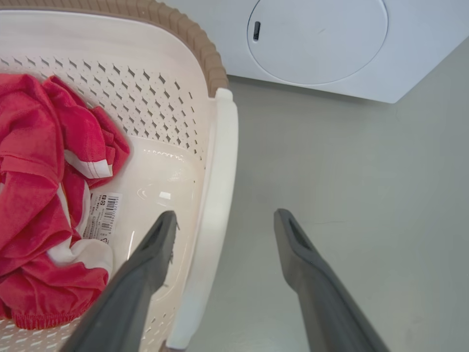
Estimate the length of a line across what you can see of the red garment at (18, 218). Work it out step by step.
Real size ~ 18.6 cm
Edge pixels: (18, 75), (18, 325)
Apparent size = 325 - 75 = 250 px
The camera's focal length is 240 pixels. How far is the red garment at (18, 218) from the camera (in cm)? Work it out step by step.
Depth = focal length * real size / apparent size = 240 * 18.6 / 250 = 17.9 cm
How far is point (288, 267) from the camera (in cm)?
8.6
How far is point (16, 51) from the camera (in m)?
0.173
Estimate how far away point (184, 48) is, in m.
0.139
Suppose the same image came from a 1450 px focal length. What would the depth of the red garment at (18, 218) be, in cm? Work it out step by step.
Depth = focal length * real size / apparent size = 1450 * 18.6 / 250 = 107.9 cm
